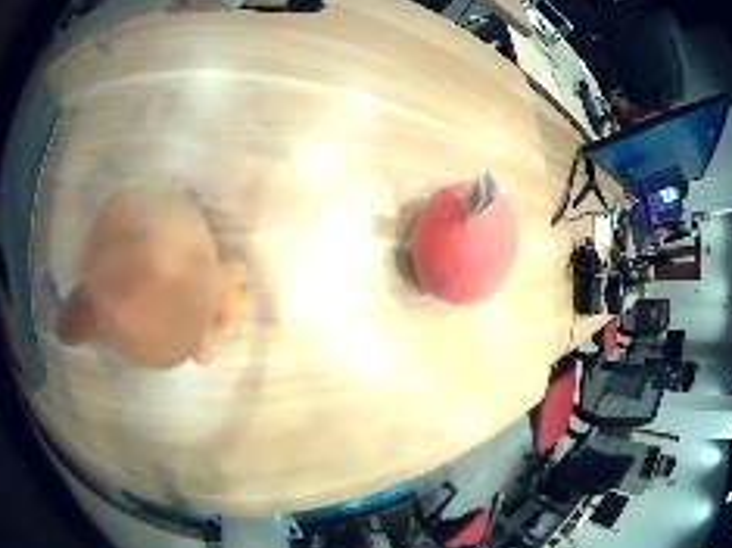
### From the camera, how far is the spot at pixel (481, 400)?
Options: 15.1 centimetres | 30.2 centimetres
30.2 centimetres

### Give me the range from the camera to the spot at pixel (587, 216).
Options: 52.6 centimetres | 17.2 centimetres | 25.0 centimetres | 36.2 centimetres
52.6 centimetres

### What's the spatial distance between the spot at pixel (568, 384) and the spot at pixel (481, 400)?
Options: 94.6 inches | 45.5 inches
45.5 inches

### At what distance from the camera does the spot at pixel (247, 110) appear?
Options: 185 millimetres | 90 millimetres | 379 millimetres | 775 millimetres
185 millimetres

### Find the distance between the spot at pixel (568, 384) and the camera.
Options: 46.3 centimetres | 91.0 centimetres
91.0 centimetres

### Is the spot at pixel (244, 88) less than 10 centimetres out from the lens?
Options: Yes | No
No

